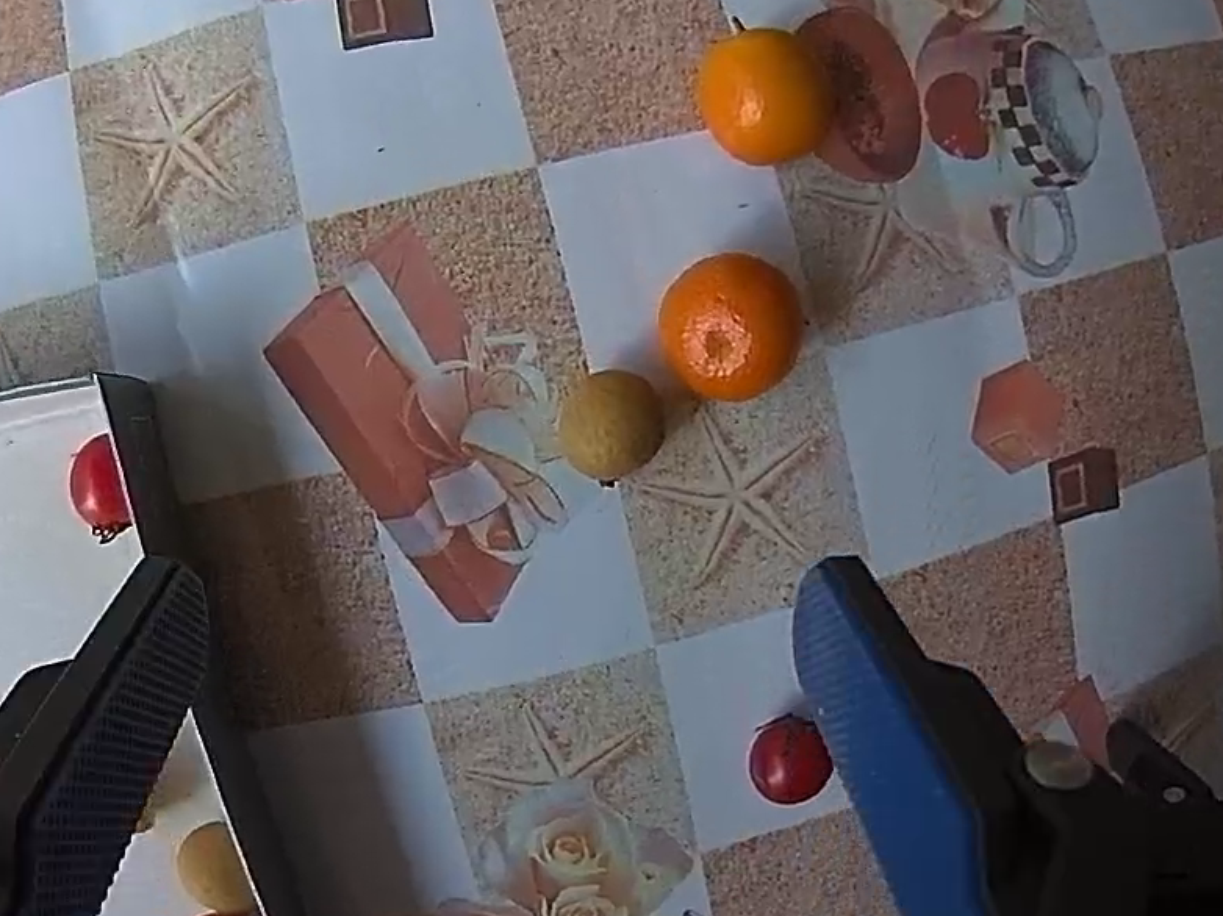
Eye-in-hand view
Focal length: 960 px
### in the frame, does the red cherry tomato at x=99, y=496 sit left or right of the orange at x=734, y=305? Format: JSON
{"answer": "left"}

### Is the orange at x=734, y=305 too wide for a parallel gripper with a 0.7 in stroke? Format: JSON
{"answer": true}

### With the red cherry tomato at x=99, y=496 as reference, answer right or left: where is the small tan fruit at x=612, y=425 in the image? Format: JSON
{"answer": "right"}

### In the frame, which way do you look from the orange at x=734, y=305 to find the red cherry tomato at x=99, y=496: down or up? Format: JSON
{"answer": "down"}

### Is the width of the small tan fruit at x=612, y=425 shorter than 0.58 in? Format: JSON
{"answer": false}

